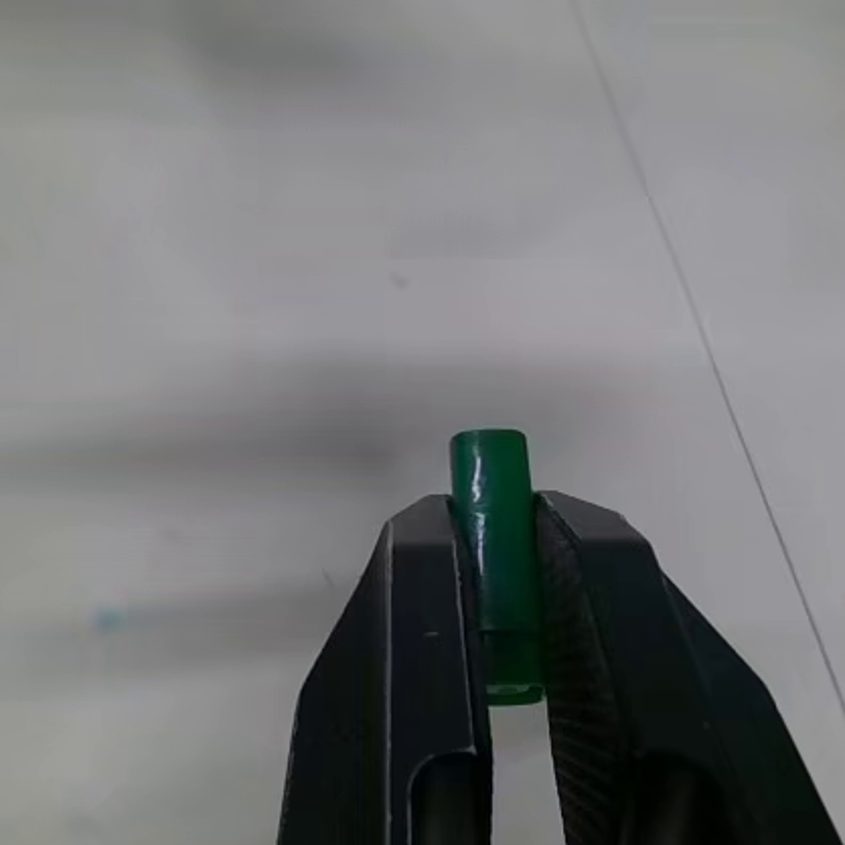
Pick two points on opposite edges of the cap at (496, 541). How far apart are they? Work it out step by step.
Physical span ≈ 3.3 cm
Endpoints: (490, 431), (507, 704)
Span in pixels = sqrt((507 - 490)^2 + (704 - 431)^2) = 274 px
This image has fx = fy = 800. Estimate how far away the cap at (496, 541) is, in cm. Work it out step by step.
Depth = focal length * physical span / span in pixels = 800 * 3.3 / 274 = 9.6 cm
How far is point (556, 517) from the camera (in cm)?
8.5
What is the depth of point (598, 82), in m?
0.303
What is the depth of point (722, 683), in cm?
6.5
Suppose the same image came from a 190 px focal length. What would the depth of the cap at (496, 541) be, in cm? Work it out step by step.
Depth = focal length * physical span / span in pixels = 190 * 3.3 / 274 = 2.3 cm
